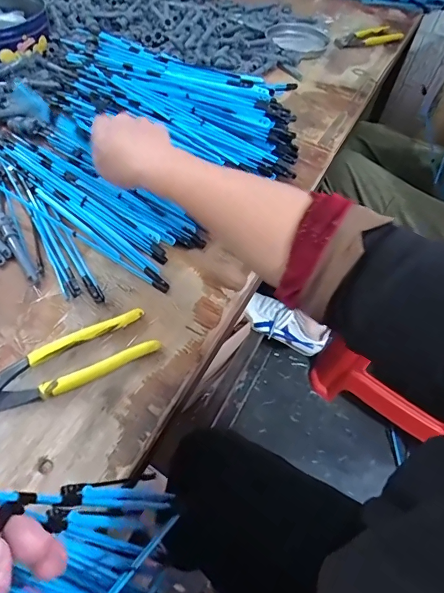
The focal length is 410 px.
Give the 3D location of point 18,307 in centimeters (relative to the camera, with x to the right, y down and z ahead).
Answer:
(-19.7, 1.0, 40.0)

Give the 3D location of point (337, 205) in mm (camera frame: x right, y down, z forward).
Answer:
(87, -69, 308)

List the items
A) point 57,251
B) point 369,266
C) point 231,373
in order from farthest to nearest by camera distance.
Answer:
point 231,373 > point 57,251 > point 369,266

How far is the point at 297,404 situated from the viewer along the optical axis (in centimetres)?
121.6

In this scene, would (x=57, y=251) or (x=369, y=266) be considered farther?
(x=57, y=251)

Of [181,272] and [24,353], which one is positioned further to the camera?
[181,272]

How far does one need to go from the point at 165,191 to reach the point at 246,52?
0.55m

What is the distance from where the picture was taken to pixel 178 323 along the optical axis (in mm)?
409

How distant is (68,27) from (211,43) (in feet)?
0.86

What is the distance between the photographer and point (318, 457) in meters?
1.15

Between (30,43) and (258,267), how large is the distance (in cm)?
60.6

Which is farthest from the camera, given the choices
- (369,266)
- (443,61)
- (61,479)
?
(443,61)

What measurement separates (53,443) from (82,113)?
417 millimetres

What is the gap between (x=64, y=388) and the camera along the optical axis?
35.3 cm

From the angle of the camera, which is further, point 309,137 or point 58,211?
point 309,137

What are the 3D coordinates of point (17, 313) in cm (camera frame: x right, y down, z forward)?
(-19.5, 1.5, 39.7)

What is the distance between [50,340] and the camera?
387mm

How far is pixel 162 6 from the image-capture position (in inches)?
31.53

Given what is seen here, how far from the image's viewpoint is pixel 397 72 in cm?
143.5

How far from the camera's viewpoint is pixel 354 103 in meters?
0.71

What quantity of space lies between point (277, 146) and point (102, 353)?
1.078 ft

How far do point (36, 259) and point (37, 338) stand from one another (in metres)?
0.09

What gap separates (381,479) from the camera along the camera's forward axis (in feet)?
3.56
